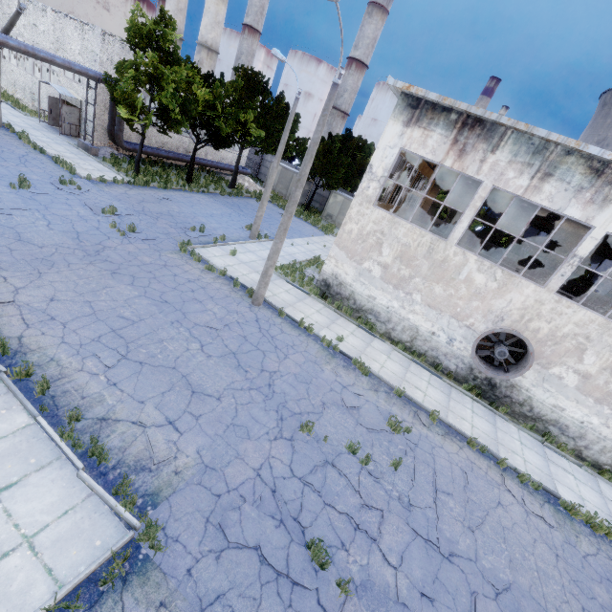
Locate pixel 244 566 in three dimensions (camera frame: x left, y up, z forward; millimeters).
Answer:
(1102, -4657, 5469)

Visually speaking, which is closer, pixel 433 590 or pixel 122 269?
pixel 433 590

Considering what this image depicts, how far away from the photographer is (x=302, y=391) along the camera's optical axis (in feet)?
32.4

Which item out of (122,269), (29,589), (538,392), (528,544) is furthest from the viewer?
(538,392)

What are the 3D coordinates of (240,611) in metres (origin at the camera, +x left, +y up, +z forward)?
(1.06, -4.95, 4.96)

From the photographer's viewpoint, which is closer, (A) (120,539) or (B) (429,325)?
(A) (120,539)

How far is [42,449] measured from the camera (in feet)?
19.0

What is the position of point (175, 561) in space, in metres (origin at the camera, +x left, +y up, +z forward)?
(2.20, -4.32, 5.17)

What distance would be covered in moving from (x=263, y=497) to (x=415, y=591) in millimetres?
3538

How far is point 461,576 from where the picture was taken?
268 inches

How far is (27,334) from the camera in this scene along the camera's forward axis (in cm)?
780

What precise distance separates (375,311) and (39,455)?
13259 millimetres

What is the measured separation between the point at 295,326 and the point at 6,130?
24160 millimetres

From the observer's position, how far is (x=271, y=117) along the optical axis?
28.6 meters

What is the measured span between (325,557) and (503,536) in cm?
558

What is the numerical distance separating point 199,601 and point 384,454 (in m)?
5.72

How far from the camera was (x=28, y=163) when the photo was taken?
16984mm

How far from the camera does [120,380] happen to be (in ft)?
25.3

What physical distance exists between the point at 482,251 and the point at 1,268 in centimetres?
3201

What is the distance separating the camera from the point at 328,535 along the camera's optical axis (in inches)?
255

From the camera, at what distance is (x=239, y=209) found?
84.5ft

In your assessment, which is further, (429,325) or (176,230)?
(176,230)

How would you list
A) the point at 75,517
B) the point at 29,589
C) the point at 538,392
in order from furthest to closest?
the point at 538,392 > the point at 75,517 > the point at 29,589
